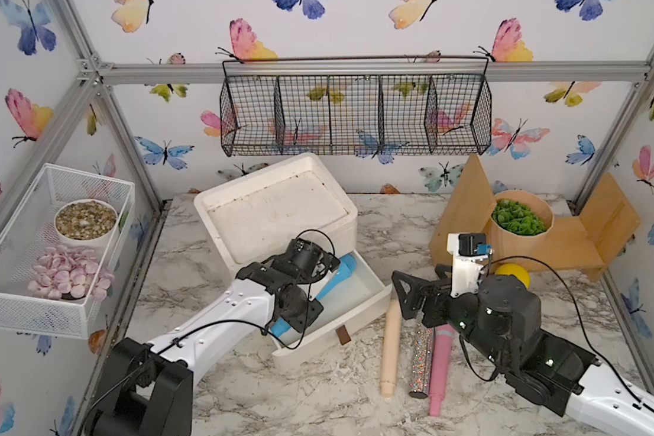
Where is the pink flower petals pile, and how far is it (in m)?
(62, 272), 0.637 m
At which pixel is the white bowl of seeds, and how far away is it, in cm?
(80, 221), 73.5 cm
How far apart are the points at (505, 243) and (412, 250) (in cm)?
26.0
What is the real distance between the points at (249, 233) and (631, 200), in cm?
78.2
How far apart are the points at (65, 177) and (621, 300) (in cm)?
122.6
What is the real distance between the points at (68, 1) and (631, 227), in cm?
119.0
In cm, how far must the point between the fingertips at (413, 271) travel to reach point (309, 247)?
17.3
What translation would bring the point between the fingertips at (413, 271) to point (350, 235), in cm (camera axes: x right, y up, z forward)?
-10.1, 6.4, 14.9
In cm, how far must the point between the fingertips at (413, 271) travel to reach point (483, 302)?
20.4
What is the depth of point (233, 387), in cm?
90.9
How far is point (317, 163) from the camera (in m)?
0.929
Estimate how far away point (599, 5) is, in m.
0.877
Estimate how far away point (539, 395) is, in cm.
52.4
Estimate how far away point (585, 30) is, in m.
0.897
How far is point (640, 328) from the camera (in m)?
1.029
